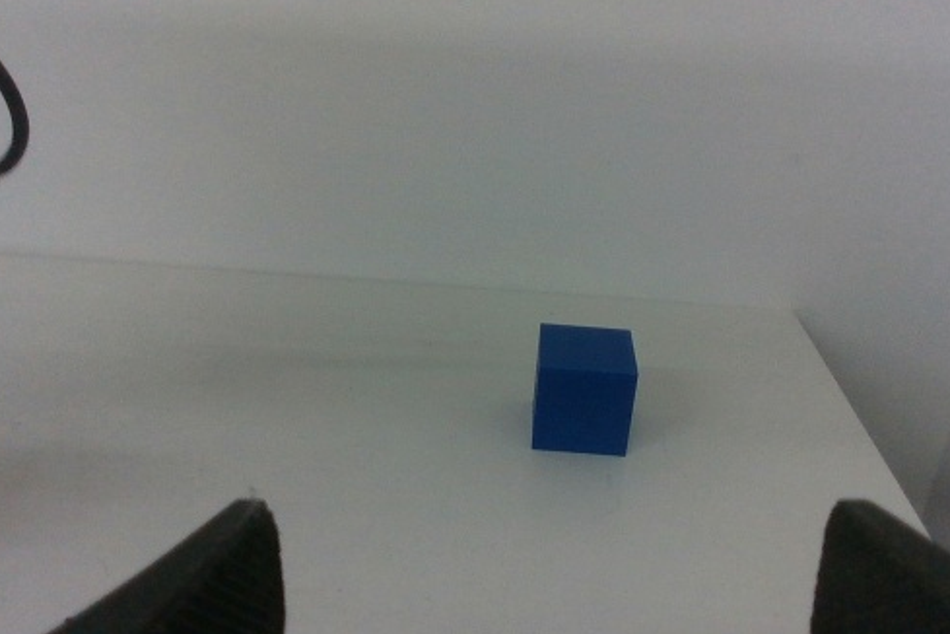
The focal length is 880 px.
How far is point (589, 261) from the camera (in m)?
0.647
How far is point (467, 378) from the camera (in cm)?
53.2
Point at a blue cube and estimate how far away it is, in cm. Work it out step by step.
Location: (587, 360)
Edges: (580, 452), (591, 326)
Size in the image = √((591 - 580)² + (452 - 326)²) = 126 px
Real size ≈ 6.7 cm
Depth = focal length × real size / size in the image = 880 × 6.7 / 126 = 46.8 cm
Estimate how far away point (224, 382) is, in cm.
50.2
